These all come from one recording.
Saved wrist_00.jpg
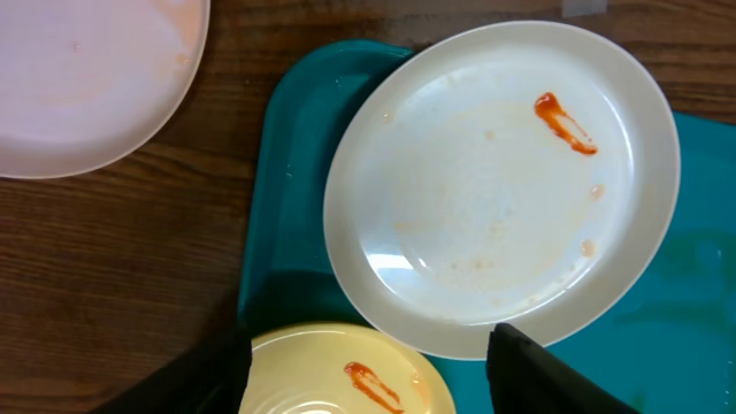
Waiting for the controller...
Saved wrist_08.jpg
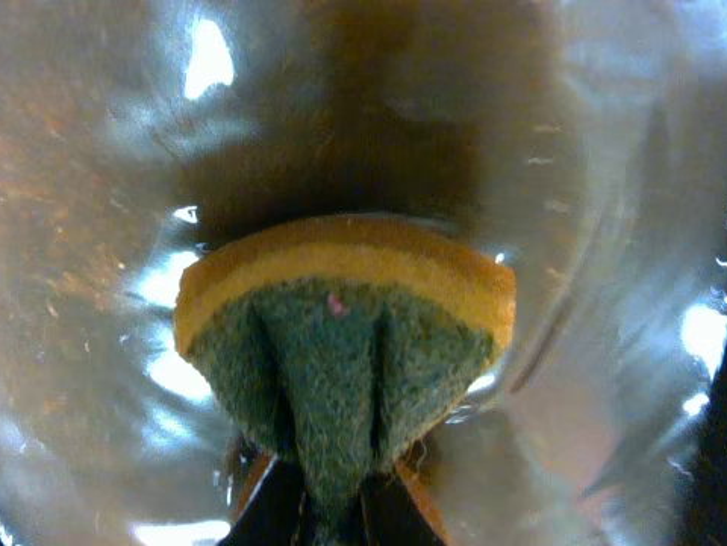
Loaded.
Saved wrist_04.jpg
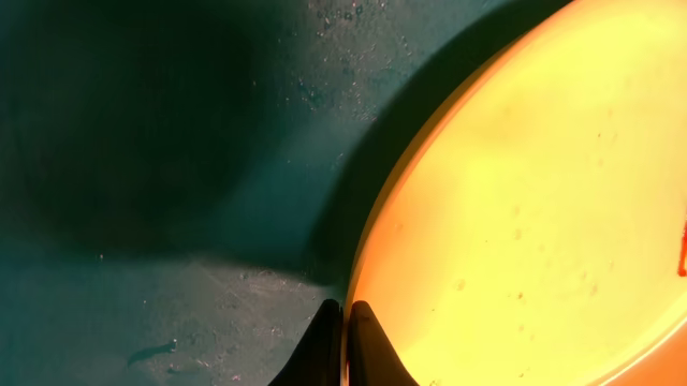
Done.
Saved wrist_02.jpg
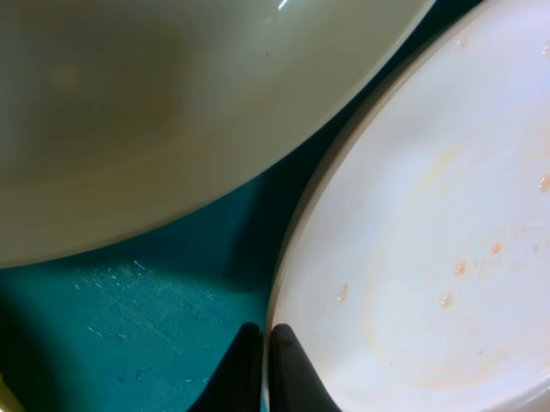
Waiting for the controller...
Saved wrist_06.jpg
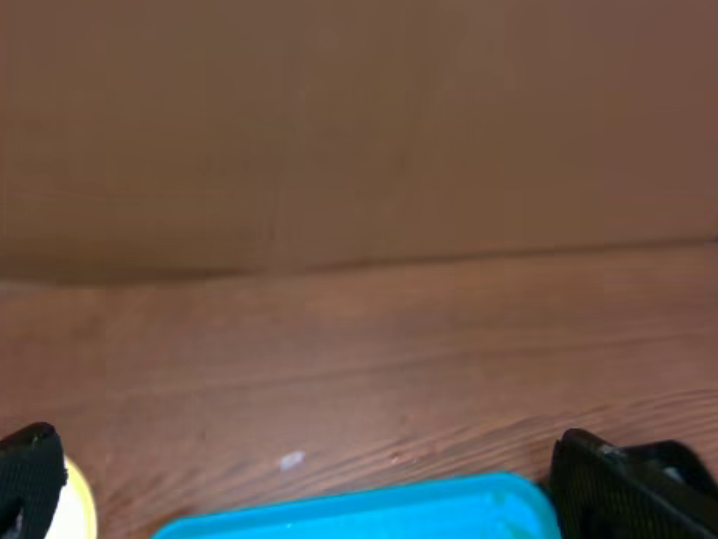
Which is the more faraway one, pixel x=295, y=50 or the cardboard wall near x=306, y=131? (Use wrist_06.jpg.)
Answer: The cardboard wall near x=306, y=131.
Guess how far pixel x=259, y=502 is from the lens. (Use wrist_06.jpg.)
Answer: 49 centimeters.
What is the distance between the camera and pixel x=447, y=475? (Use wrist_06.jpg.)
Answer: 55 centimeters.
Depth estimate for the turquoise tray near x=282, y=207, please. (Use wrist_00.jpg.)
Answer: 21 centimeters.
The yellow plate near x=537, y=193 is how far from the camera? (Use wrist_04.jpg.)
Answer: 11 centimeters.
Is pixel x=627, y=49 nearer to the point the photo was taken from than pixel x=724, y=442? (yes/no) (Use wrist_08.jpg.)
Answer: Yes.
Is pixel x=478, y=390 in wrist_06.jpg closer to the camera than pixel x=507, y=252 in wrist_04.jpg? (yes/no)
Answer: No.
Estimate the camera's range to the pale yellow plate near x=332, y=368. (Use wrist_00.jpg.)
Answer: 24 centimeters.
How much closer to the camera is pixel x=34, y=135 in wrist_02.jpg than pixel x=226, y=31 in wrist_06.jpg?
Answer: 34 centimeters.
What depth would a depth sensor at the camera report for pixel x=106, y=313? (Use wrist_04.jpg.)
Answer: 9 centimeters.
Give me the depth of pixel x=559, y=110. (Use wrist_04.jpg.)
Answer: 10 centimeters.
